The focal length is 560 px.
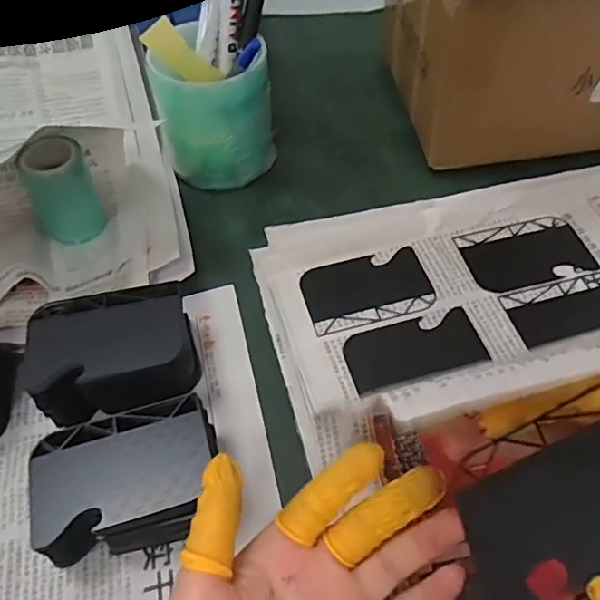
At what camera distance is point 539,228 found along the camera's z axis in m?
0.399

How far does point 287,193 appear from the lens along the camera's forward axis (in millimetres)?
428

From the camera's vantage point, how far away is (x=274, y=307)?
0.370 m

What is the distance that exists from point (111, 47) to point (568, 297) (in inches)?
15.12

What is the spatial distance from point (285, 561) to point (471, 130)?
12.53 inches

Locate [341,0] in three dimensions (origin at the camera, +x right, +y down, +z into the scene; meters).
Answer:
(0.044, -0.320, 0.601)

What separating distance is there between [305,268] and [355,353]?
2.85 inches

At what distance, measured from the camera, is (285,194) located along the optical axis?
427 millimetres

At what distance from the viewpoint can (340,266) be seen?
1.266 feet

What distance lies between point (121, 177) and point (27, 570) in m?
0.282

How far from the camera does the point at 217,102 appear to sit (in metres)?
0.379

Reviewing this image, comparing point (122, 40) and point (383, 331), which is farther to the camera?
point (122, 40)

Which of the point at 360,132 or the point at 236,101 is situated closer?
the point at 236,101

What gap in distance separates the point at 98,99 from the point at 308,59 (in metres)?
0.207

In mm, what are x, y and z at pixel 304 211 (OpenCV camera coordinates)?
(3, -65, 412)

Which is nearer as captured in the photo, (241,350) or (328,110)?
(241,350)

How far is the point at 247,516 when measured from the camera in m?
0.294

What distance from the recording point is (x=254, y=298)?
37.5cm

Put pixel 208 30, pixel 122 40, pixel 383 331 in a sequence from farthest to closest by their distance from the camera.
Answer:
pixel 122 40 > pixel 208 30 > pixel 383 331

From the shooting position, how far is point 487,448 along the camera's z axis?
21.4cm

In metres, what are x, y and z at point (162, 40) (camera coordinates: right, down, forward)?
(-0.090, -0.171, 0.369)

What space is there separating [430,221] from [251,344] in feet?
0.502

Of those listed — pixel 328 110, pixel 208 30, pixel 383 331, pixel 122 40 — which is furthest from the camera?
pixel 328 110
